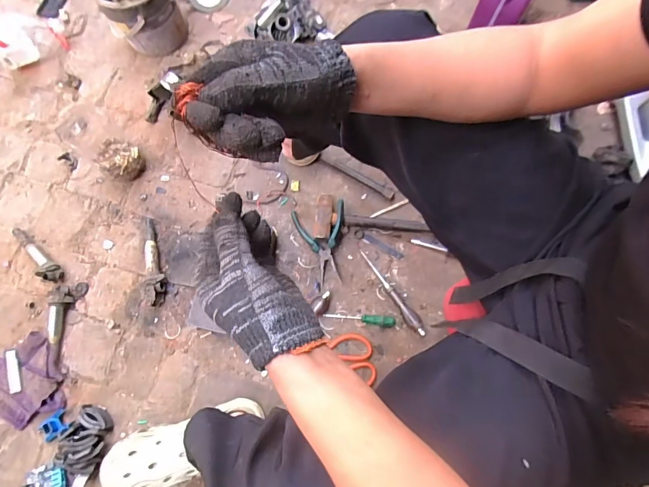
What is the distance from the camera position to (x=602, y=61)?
1.019 ft

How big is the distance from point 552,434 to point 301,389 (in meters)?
0.27

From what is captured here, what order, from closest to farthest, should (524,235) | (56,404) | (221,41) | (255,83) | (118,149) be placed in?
(255,83) < (524,235) < (56,404) < (118,149) < (221,41)

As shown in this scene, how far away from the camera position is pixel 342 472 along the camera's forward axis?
0.862ft

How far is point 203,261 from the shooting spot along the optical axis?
0.31m

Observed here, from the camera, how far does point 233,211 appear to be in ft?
1.03

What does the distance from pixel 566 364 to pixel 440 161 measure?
0.817ft

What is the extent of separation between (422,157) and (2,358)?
0.88m

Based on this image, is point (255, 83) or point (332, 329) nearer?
point (255, 83)

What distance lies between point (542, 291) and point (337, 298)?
451mm

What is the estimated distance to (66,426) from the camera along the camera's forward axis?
2.377 ft

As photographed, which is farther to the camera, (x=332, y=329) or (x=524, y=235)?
(x=332, y=329)

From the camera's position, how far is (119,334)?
0.78m

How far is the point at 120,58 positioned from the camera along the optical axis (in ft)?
3.00

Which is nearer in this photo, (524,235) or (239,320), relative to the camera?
(239,320)

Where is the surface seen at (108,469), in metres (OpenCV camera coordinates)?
(-0.321, 0.336, 0.563)

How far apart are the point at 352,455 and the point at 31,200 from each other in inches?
36.05

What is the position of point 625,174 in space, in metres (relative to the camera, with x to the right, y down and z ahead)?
(0.656, -0.149, 0.824)

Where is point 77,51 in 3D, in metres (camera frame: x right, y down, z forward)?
(-0.593, -0.461, 0.909)

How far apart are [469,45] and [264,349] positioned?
314 millimetres

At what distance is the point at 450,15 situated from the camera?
98.2 centimetres

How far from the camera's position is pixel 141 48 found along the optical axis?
2.943ft

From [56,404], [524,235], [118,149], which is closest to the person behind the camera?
[524,235]
